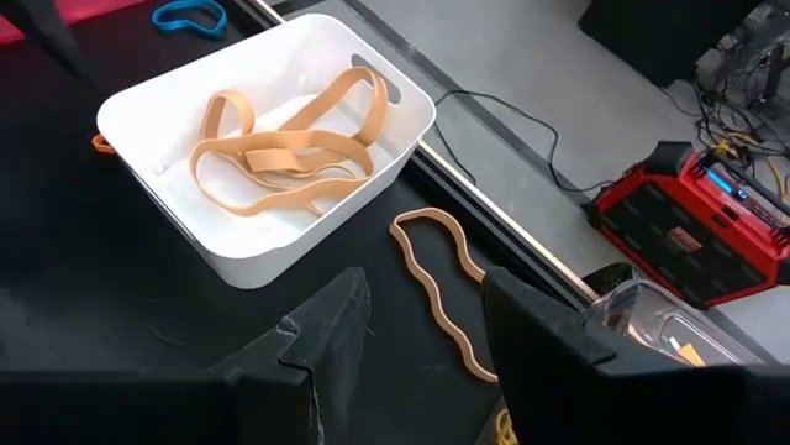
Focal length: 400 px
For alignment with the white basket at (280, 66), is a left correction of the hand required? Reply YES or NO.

YES.

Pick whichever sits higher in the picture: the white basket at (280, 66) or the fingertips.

The white basket at (280, 66).

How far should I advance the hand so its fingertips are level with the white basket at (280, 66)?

246 millimetres.

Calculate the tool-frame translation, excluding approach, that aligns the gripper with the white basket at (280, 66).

Left 100 millimetres; up 59 millimetres.

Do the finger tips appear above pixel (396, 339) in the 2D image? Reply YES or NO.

YES.

